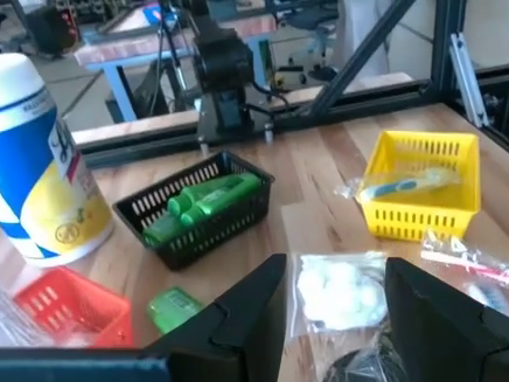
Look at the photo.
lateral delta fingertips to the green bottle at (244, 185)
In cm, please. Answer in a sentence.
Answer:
The sideways correction needed to align the end effector with the green bottle at (244, 185) is 7.6 centimeters to the left.
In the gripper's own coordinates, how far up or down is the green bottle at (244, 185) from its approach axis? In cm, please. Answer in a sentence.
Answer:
The TCP, moving up or down in the tool frame to center on the green bottle at (244, 185), needs to go 5.9 centimeters down.
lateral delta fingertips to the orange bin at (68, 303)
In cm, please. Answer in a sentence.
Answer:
The sideways correction needed to align the end effector with the orange bin at (68, 303) is 23.0 centimeters to the left.
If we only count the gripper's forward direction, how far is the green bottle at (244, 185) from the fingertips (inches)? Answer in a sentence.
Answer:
In the pointing direction, the distance still to close between the jaws and the green bottle at (244, 185) is 12.2 inches.
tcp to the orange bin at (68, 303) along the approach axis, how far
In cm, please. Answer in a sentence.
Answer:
In the pointing direction, the distance still to close between the jaws and the orange bin at (68, 303) is 20.3 centimeters.
